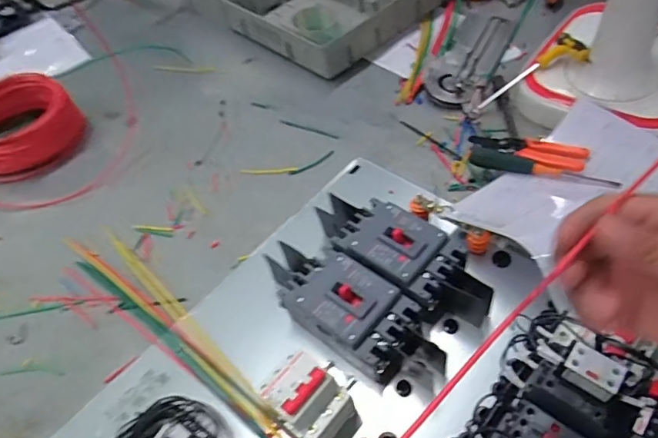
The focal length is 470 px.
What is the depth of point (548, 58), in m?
0.674
